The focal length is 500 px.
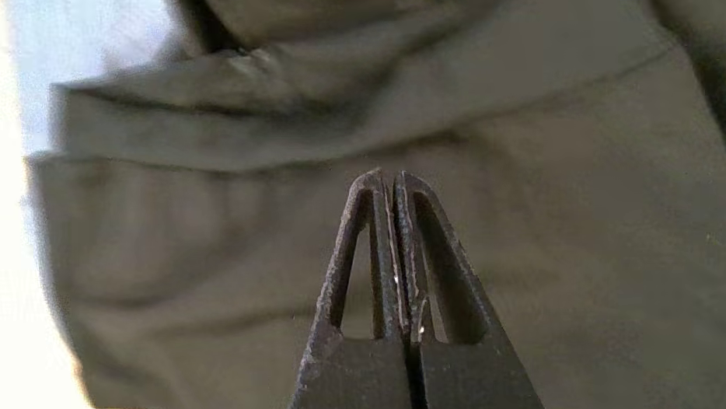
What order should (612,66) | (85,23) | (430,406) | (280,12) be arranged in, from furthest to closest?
(85,23)
(280,12)
(612,66)
(430,406)

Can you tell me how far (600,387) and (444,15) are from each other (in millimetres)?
201

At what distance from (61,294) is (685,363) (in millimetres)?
483

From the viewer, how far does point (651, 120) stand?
8.57 inches

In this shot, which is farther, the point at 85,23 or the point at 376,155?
the point at 85,23

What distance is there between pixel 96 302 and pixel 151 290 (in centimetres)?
8.2

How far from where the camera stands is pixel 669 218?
22.4 cm

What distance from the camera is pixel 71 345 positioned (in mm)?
449

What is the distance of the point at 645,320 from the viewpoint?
0.234 metres

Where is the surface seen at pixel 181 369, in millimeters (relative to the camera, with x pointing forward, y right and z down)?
(384, -141, 128)

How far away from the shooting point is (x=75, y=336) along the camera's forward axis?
0.448 m

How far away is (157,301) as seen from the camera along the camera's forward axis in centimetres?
37.8

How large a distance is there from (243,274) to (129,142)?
152 mm

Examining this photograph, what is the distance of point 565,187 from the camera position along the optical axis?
0.250 m

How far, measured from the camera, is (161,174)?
1.270 feet

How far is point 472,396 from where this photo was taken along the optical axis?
0.073 meters

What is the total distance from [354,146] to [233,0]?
125mm

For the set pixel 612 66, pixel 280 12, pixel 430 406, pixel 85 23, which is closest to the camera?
pixel 430 406

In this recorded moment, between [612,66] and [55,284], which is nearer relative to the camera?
[612,66]

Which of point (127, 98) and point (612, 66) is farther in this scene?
point (127, 98)

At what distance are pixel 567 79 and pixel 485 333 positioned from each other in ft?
0.576

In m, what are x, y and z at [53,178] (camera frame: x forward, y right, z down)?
(0.439, -0.277, -0.023)

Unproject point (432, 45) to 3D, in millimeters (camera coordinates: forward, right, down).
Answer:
(257, 35, -81)
